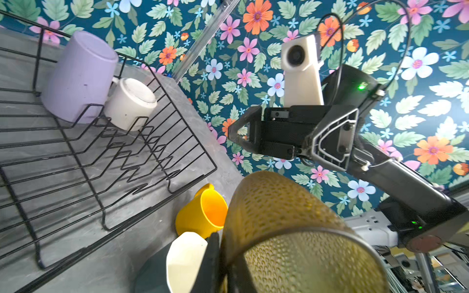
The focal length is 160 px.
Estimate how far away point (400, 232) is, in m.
0.32
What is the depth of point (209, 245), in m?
0.08
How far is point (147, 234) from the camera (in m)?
0.31
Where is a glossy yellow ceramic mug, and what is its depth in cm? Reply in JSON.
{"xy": [201, 217], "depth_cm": 31.1}
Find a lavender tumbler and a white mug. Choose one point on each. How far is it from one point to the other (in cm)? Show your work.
Lavender tumbler: pixel (79, 84), depth ≈ 26.3 cm
White mug: pixel (131, 103), depth ≈ 33.5 cm
Difference across the image ≈ 4.3 cm
Depth difference = 33.5 - 26.3 = 7.2 cm
Total distance = √(difference across the image² + depth difference²) = √(4.3² + 7.2²) = 8.4 cm
